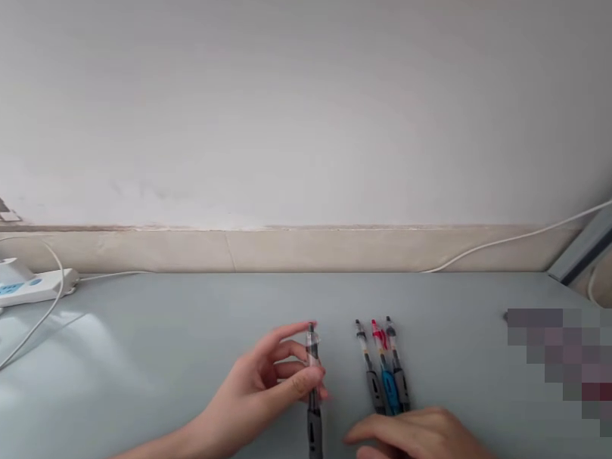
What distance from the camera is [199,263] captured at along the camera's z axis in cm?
47.5

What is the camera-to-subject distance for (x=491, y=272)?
0.478m

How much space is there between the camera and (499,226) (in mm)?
424

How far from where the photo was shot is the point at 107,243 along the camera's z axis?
0.451 m

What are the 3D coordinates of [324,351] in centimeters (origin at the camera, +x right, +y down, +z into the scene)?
(2.4, 21.2, 30.4)

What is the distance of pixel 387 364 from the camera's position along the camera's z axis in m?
0.279

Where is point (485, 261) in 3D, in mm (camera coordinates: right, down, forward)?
(352, 82, 463)

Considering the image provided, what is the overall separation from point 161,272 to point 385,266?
462 millimetres

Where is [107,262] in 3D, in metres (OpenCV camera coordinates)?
(-0.405, 0.090, 0.476)

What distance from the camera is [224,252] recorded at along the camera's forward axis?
1.513ft

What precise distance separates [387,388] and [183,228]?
0.431 meters

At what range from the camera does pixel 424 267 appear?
18.47 inches

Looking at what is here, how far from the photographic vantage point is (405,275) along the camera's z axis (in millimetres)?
475

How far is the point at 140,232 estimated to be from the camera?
437mm
